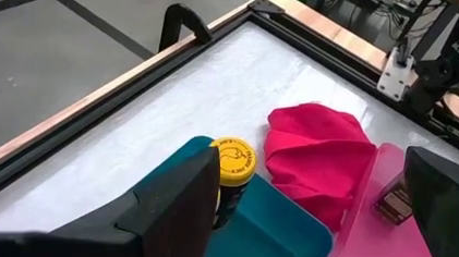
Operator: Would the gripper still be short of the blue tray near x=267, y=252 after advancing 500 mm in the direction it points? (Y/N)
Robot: N.
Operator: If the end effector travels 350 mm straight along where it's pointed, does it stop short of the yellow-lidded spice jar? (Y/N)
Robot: N.
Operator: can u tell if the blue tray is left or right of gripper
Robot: Hmm, left.
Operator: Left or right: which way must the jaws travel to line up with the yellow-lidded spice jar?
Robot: It's left for the yellow-lidded spice jar.
